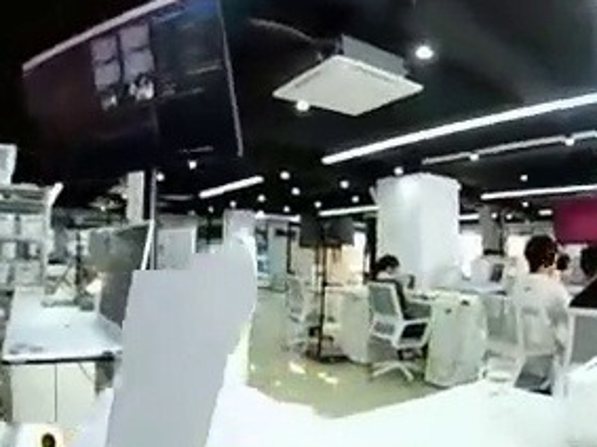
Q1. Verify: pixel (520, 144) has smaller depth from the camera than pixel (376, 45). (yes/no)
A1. No.

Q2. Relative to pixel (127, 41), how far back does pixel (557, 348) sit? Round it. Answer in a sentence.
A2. Pixel (557, 348) is more remote from the camera than pixel (127, 41) by 5 feet.

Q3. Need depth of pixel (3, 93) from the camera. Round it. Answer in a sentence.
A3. In camera coordinates, pixel (3, 93) has a depth of 12 feet.

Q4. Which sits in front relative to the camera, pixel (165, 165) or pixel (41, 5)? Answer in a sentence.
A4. In the comparison between pixel (165, 165) and pixel (41, 5), the closer to the camera is pixel (165, 165).

